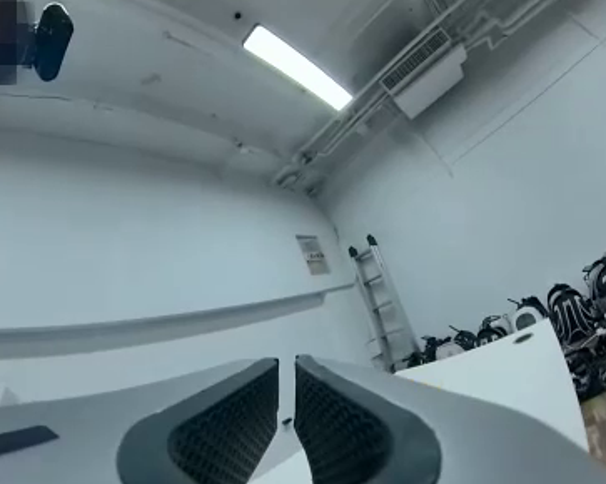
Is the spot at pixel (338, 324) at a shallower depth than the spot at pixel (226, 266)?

No

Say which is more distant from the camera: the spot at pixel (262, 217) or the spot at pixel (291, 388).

spot at pixel (262, 217)

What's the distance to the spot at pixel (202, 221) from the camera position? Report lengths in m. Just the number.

2.28

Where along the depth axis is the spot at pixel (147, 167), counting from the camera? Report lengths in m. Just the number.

2.11

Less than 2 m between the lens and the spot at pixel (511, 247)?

No

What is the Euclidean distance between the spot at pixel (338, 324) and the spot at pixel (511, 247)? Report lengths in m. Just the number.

2.18

